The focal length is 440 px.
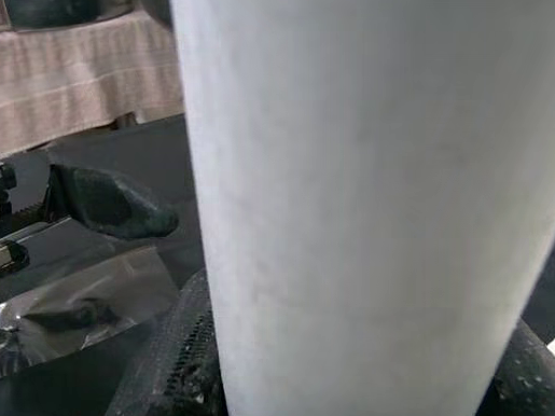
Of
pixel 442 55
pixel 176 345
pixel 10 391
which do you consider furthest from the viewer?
pixel 10 391

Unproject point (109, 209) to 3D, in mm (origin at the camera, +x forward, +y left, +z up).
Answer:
(202, 78, -1)

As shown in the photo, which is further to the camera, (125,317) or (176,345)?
(125,317)

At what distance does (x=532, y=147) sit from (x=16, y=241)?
21.5 centimetres

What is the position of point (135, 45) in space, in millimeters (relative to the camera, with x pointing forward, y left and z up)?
(730, 236, 269)

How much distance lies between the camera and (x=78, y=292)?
0.28m

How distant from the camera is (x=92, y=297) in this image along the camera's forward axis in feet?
0.90

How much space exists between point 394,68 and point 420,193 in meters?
0.01

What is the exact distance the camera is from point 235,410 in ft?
0.20

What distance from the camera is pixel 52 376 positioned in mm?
237

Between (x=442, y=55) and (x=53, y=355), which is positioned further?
(x=53, y=355)

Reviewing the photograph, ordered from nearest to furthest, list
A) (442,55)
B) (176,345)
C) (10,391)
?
(442,55), (176,345), (10,391)

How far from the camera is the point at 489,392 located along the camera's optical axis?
2.36 inches

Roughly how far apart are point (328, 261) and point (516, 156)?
0.02 meters

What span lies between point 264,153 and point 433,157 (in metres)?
0.02

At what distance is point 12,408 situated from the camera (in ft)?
0.74

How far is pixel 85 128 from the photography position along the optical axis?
72.9cm

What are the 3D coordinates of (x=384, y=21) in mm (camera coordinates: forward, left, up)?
(41, -10, 17)

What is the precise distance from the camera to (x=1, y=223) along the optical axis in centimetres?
19.4

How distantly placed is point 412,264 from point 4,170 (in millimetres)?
196

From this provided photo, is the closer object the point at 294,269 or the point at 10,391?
the point at 294,269

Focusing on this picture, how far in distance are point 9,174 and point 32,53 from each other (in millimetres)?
566

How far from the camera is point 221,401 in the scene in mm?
61
